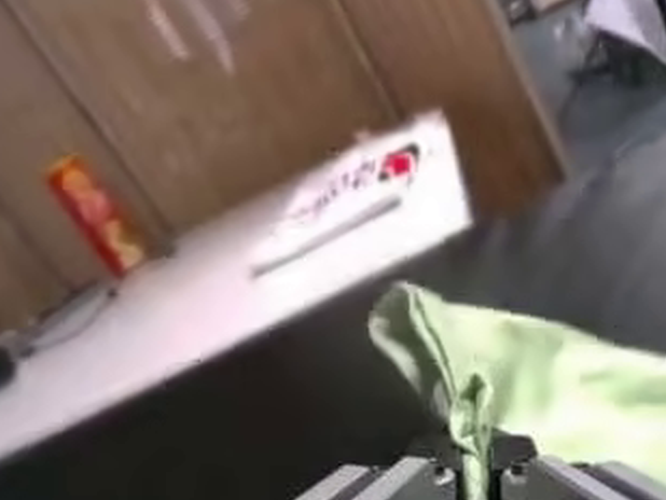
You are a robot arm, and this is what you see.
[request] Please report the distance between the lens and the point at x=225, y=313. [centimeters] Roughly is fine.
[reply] Around 79 centimeters.
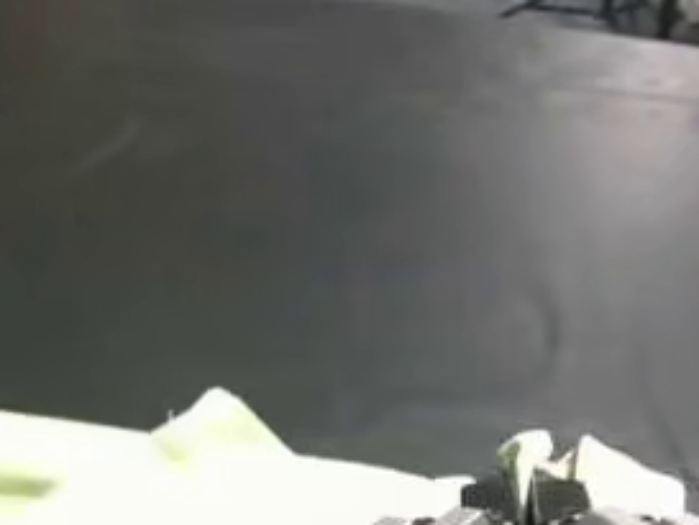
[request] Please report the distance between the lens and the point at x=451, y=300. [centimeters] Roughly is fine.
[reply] Around 29 centimeters.
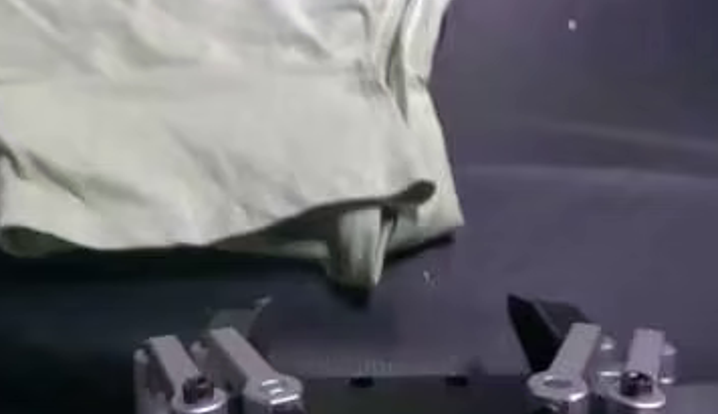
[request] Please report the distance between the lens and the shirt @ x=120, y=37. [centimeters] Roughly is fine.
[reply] Around 35 centimeters.
